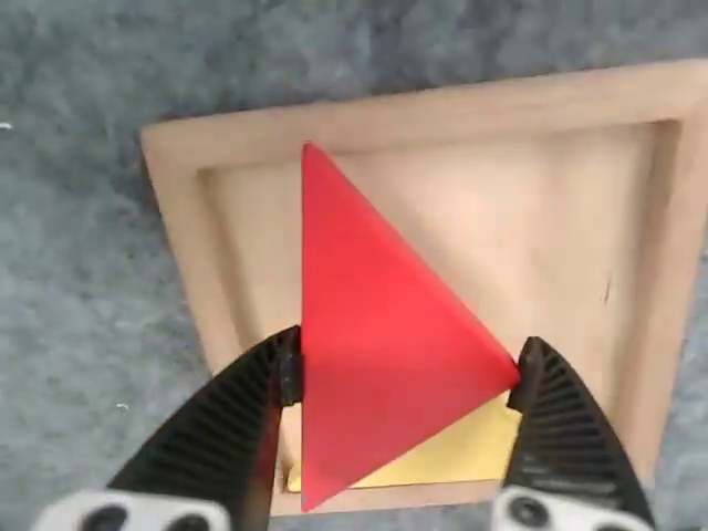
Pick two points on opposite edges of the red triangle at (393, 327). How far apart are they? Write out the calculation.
Physical span ≈ 4.1 cm
Opposite edges: (301, 328), (483, 327)
Apparent span = √((483 − 301)² + (328 − 327)²) = 182 px
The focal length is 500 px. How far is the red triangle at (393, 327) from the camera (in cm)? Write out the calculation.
Distance from the camera = focal length × physical span / apparent span = 500 × 4.1 / 182 = 11.3 cm
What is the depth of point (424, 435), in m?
0.121
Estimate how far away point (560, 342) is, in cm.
13.6
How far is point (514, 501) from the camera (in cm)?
7.5
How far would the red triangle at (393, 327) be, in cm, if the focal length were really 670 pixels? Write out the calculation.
Distance from the camera = focal length × physical span / apparent span = 670 × 4.1 / 182 = 15.1 cm
